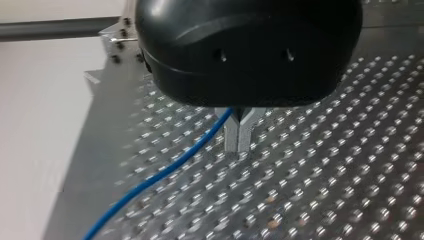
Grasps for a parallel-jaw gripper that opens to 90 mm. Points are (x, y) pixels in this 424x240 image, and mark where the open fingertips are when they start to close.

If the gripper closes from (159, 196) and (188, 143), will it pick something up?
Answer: No

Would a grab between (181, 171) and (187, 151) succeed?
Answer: No

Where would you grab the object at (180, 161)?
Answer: [[176, 153], [192, 168]]

